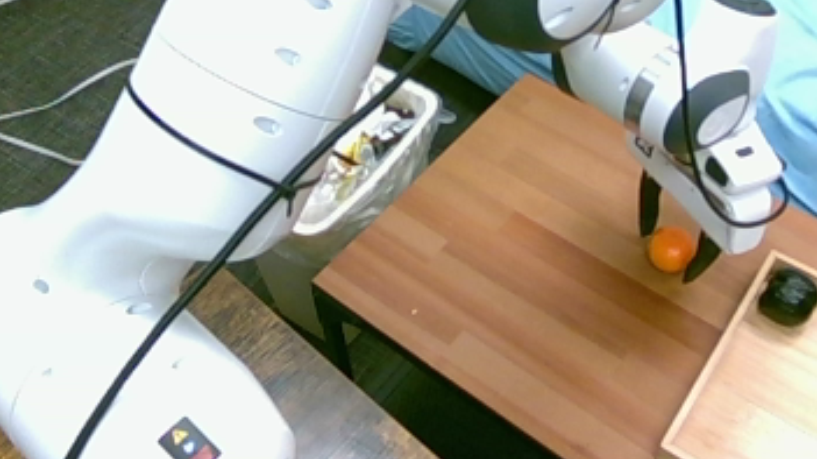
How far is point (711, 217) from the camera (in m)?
0.96
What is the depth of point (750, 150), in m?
0.92
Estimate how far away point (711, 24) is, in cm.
84.5
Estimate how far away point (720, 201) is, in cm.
94.4
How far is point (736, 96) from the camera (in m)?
0.83
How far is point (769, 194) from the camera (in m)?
0.92
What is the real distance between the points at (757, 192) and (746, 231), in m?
0.04
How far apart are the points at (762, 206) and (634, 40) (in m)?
0.22
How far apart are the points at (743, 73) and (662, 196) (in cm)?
26.2
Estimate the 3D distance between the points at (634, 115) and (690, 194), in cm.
18.4
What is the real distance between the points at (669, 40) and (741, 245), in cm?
23.3
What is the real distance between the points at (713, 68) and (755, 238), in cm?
21.4
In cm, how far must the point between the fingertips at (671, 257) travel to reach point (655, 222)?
4.5
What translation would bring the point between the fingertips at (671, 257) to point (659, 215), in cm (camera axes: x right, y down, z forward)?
-1.1, -4.8, 1.3
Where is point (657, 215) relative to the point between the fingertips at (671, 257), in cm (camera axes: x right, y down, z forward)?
-1.4, -4.8, 1.1
